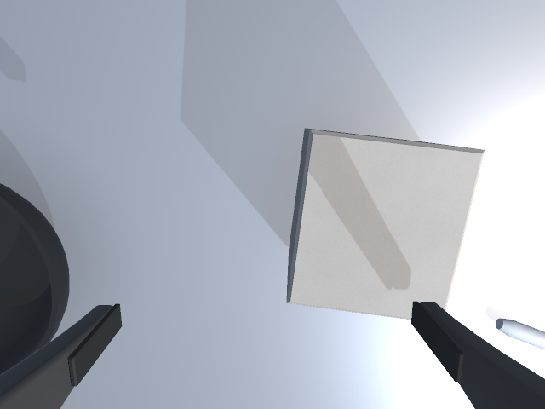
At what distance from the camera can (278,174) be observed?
0.20 meters

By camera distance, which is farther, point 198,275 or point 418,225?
point 198,275

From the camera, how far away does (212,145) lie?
7.76 inches

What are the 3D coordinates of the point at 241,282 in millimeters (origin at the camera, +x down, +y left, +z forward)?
(47, 19, 214)

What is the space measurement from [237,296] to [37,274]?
121 mm

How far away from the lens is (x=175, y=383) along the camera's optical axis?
0.23 m

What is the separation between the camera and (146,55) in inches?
7.44

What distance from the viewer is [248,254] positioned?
0.688ft

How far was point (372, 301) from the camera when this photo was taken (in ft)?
0.46

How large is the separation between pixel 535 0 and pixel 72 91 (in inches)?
9.45

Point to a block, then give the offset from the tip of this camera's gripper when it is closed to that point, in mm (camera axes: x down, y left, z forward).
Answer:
(378, 221), offset (-33, -41, 2)

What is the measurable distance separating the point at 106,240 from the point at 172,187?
2.10 inches

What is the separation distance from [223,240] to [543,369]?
207 mm

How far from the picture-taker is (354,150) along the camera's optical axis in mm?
128

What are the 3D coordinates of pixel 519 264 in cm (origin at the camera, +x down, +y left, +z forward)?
(3.4, -13.9, 20.1)

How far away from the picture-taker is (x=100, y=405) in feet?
0.78

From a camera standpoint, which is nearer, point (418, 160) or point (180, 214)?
point (418, 160)
